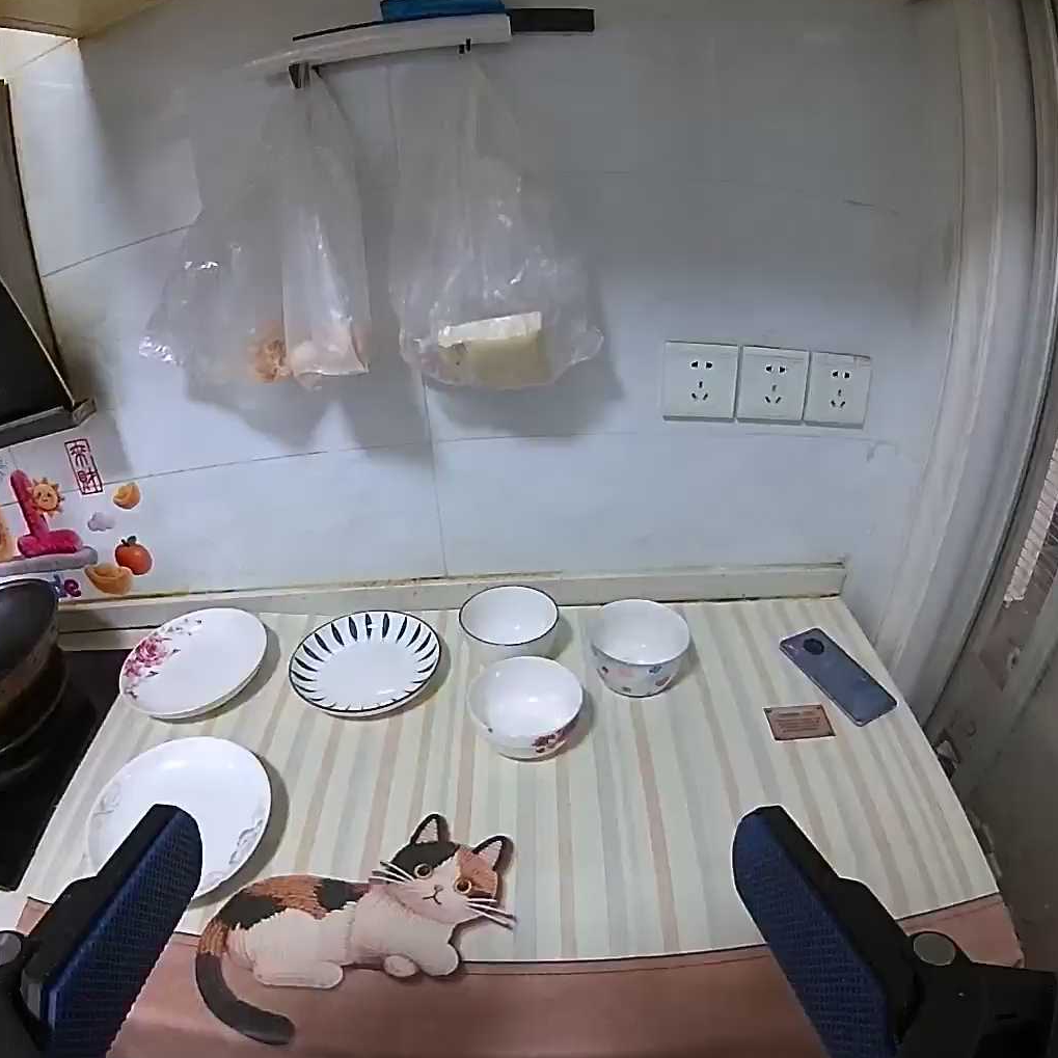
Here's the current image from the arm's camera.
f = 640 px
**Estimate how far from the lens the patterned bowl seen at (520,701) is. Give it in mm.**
675 millimeters.

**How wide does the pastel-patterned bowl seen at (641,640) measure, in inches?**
4.4 inches.

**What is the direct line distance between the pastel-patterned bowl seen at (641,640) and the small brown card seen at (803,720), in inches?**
8.4 inches.

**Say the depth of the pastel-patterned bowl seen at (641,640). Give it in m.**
0.732 meters.

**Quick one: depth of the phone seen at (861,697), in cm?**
63.5 centimeters.

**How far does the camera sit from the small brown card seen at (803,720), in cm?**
63.1 centimeters.

